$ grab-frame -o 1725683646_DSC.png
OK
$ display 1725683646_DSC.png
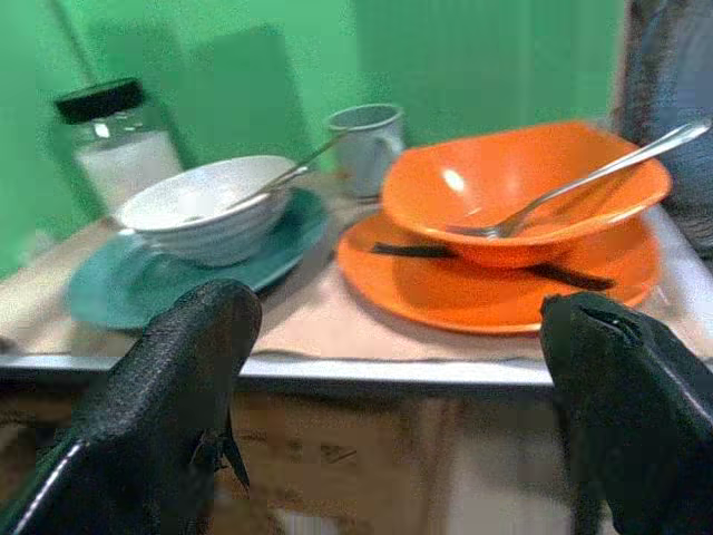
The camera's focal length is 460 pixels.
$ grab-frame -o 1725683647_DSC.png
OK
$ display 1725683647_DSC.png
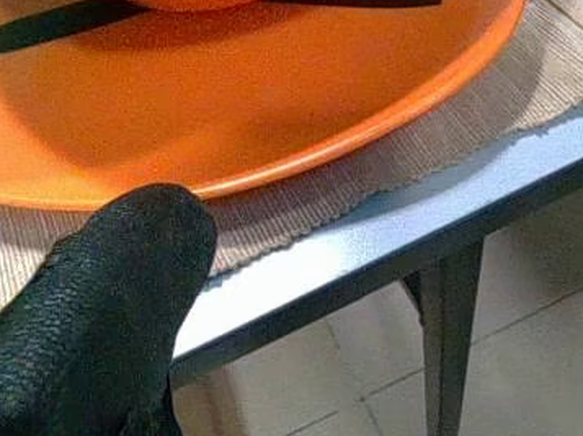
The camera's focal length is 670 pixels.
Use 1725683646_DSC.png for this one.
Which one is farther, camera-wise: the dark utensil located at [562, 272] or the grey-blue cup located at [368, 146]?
grey-blue cup
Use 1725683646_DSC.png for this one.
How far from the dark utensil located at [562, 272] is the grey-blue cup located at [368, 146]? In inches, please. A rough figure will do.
9
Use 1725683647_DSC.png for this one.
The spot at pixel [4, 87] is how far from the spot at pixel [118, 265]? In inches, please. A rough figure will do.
6
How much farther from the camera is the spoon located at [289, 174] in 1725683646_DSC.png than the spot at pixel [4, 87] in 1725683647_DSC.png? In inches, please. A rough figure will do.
7
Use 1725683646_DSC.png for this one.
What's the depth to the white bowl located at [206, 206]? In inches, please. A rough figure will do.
17
